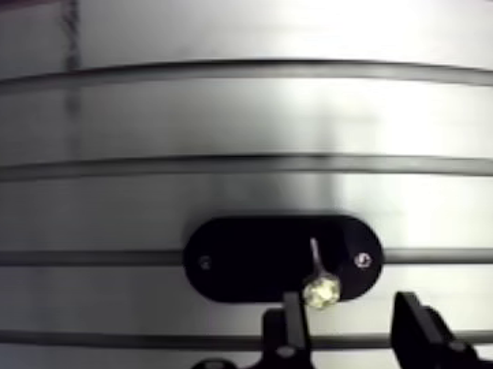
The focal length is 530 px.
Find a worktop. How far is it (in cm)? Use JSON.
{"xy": [228, 122], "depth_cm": 26.3}
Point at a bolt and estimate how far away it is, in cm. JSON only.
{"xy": [318, 284], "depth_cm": 22.6}
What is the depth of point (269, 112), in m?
0.262
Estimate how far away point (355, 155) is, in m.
0.266
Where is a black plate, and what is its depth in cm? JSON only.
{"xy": [228, 260], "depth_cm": 27.1}
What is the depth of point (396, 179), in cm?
26.9
